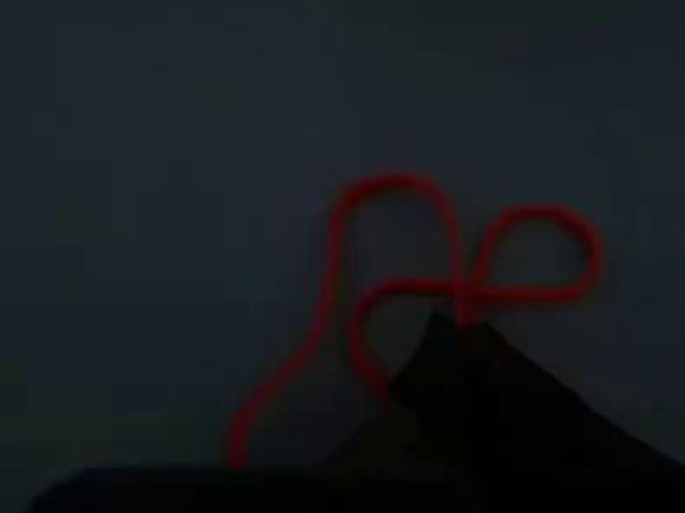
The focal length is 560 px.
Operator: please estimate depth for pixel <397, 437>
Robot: ~0.064 m
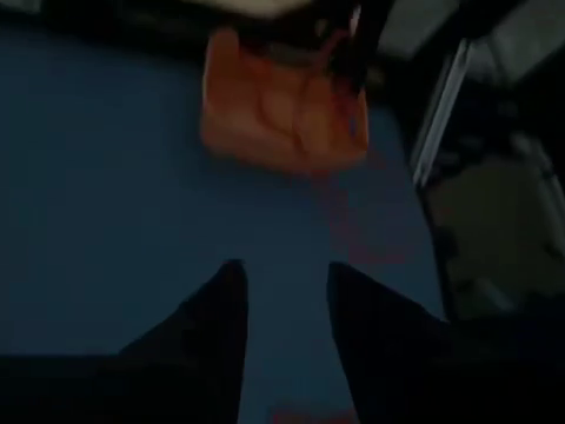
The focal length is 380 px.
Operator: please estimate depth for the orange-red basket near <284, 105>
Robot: ~0.401 m
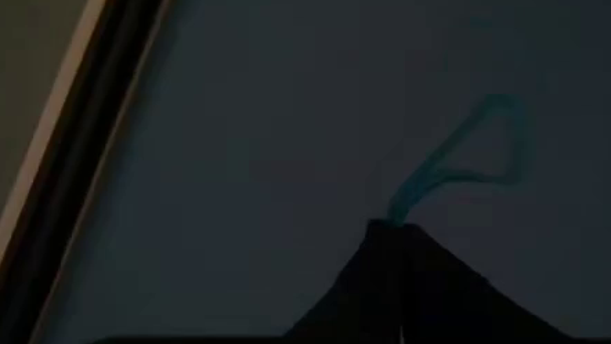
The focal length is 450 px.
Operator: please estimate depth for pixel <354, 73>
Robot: ~0.267 m
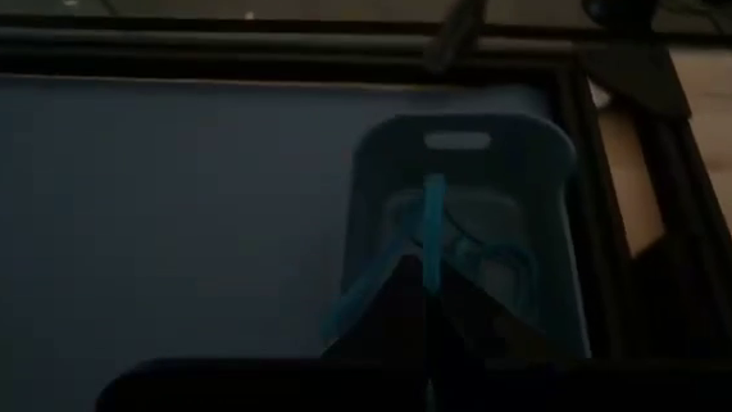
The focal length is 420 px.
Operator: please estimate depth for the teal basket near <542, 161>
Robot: ~0.204 m
